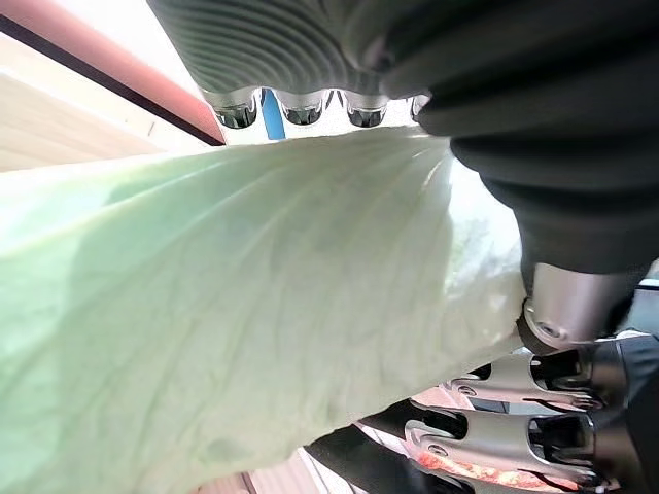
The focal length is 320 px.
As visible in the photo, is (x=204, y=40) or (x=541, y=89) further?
(x=204, y=40)

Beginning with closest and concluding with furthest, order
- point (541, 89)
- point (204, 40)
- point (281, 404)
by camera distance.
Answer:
point (541, 89)
point (204, 40)
point (281, 404)

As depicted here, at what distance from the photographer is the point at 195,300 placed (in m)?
0.09

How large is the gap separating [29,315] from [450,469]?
0.434 feet

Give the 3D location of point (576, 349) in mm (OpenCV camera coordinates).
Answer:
(76, 26, 102)

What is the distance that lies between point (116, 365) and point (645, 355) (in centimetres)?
14.3

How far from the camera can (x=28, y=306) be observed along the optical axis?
0.08 m

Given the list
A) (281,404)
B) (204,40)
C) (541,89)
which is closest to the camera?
(541,89)

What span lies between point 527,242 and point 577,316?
0.076 feet

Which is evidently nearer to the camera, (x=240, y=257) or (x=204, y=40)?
(x=204, y=40)

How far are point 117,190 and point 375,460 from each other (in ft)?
0.42

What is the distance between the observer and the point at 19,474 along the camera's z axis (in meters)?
0.07

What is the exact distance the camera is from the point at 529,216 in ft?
0.23

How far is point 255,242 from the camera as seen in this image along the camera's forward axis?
0.10m

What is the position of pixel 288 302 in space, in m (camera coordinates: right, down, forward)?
(-0.015, 0.011, 0.098)

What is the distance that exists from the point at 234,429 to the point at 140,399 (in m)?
0.03

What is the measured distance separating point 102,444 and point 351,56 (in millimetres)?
113

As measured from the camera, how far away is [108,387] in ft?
0.28

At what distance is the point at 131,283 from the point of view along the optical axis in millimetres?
93

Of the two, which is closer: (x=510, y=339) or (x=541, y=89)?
(x=541, y=89)

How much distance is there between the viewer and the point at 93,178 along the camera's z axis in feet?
0.32

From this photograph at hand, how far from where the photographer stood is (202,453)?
0.303 feet

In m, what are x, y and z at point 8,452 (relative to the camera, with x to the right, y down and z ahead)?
(-0.078, 0.044, 0.075)
